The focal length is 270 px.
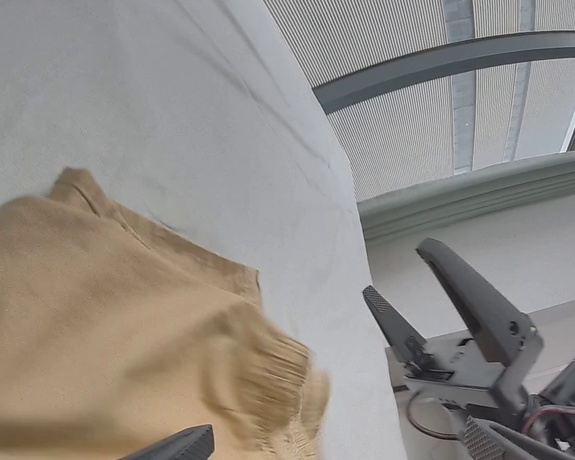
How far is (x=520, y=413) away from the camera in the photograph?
0.102 metres

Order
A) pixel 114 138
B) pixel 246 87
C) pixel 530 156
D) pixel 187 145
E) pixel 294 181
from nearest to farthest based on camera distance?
1. pixel 114 138
2. pixel 187 145
3. pixel 246 87
4. pixel 294 181
5. pixel 530 156

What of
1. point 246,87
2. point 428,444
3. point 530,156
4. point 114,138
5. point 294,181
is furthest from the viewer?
point 428,444

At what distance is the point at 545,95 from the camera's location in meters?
1.019

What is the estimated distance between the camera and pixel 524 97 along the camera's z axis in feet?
3.470

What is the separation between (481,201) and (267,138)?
166.1 centimetres

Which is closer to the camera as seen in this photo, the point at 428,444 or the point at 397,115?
the point at 397,115

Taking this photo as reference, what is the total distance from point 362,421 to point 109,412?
1.575ft

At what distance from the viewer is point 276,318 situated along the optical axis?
296 mm

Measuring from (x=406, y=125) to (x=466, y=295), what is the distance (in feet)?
4.635

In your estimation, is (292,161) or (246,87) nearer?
(246,87)

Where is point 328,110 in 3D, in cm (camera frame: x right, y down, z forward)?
(17.1, -55.6, 122.4)

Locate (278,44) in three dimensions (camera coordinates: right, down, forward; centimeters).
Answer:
(-4.2, -56.2, 76.7)

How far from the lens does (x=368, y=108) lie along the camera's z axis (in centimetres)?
123.9

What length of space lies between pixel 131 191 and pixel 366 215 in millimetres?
1588

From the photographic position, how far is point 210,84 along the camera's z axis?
0.339m

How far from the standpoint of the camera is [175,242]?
0.208m

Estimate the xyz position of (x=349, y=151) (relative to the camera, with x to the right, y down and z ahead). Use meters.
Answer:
(0.320, -0.430, 1.444)

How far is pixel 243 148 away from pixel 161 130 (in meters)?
0.143

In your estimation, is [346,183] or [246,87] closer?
[246,87]

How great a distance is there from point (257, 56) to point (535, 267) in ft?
6.277

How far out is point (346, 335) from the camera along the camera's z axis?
0.501 meters

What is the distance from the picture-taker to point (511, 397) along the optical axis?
0.290 feet
